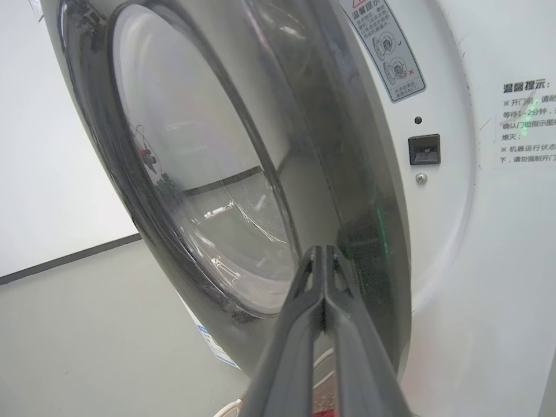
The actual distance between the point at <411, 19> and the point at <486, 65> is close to 57 millimeters.
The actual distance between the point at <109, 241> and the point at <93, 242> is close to 88 millimeters.
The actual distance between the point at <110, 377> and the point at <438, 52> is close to 967 millimeters.
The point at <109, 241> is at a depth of 1849 millimeters.
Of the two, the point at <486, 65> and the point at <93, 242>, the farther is the point at <93, 242>.
